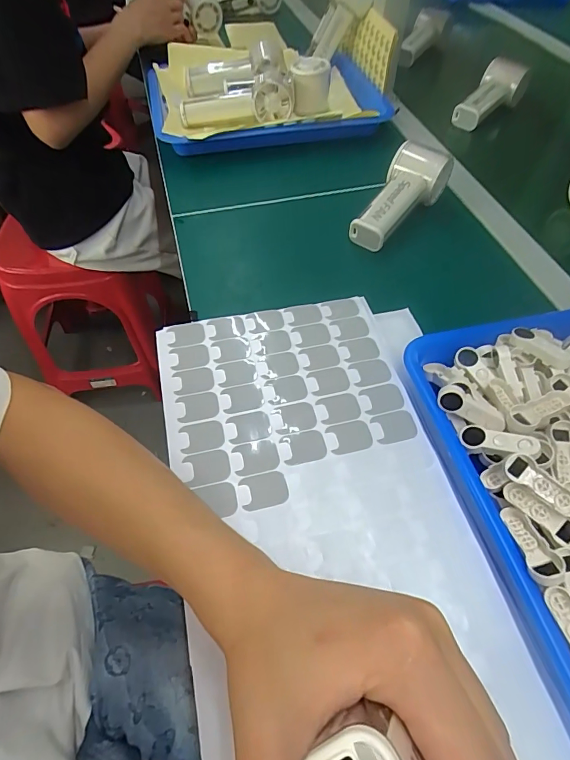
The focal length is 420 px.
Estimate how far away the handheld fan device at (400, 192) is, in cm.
47.2
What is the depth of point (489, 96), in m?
0.624
